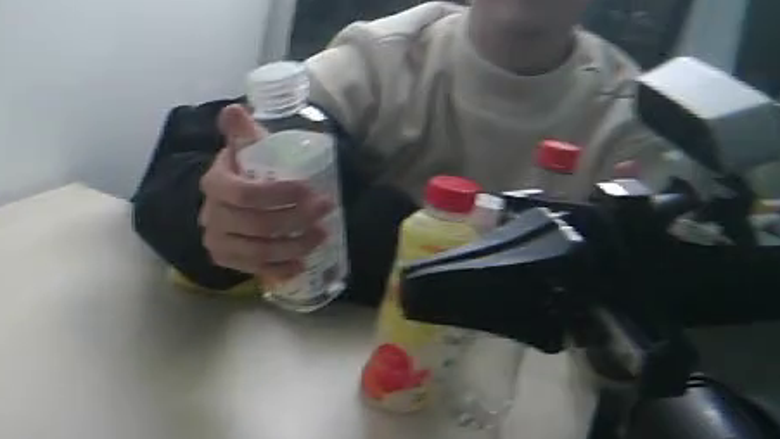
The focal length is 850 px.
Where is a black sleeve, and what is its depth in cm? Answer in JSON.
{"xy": [168, 194], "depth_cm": 73.5}
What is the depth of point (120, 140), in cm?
112.6
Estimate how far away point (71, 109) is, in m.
1.01
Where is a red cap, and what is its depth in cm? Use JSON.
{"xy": [452, 194], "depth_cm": 64.5}
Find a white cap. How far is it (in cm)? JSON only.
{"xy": [279, 85], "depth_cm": 51.1}
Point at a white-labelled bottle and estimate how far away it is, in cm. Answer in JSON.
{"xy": [300, 149], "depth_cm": 50.5}
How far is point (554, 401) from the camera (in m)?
0.78
